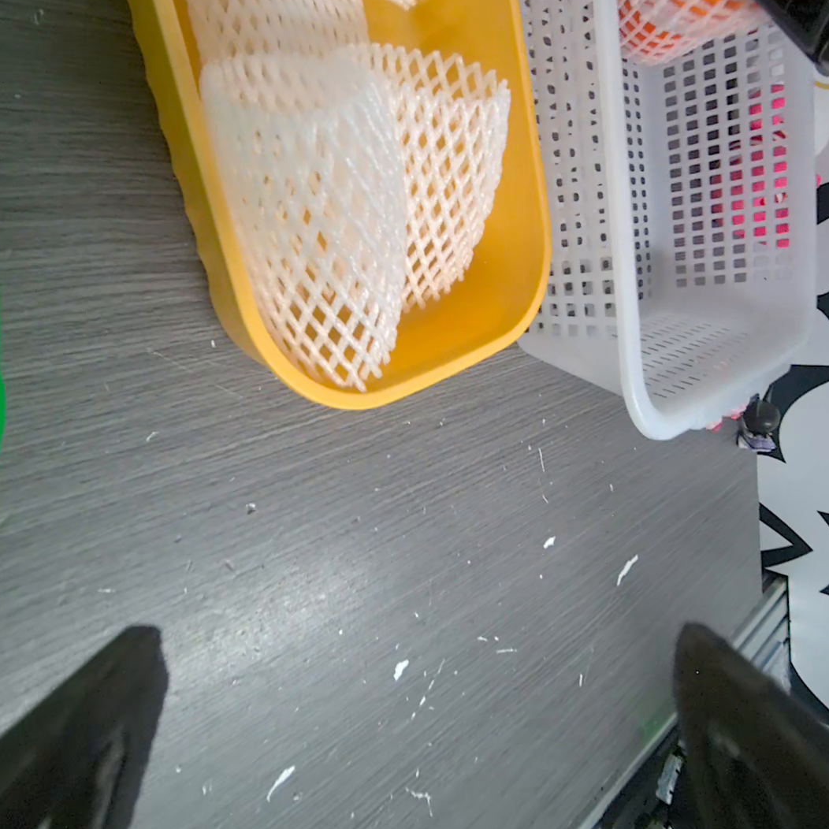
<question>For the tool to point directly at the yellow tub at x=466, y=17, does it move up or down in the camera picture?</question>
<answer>Should be up.</answer>
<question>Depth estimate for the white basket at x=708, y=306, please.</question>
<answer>Maybe 42.0 centimeters.</answer>
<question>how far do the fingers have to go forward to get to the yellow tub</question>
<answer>The yellow tub: 22.1 centimeters.</answer>
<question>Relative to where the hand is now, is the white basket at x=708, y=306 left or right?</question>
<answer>From what I can see, right.</answer>
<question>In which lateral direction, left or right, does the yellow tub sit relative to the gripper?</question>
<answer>Right, that's it.</answer>
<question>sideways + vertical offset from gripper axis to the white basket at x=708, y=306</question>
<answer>It's 24.2 centimeters right and 6.7 centimeters down.</answer>
